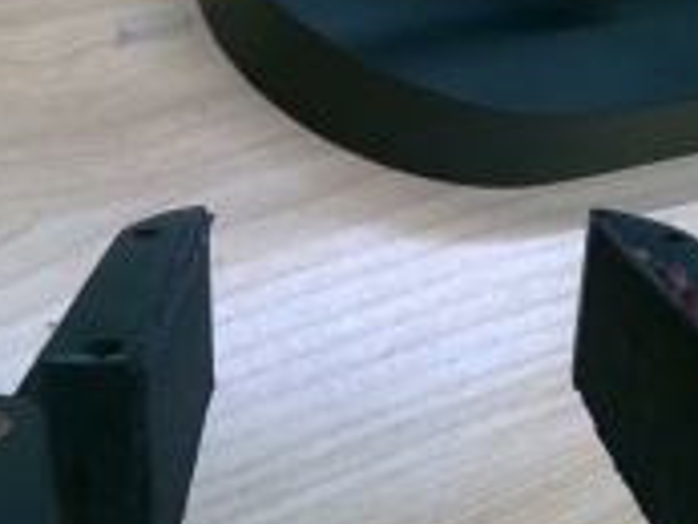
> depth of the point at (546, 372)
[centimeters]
I'd estimate 20.2 centimeters.
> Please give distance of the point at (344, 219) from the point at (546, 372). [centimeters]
5.9 centimeters or so.
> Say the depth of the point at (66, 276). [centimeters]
Around 18.6 centimeters.
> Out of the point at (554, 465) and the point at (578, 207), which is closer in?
The point at (554, 465) is closer.
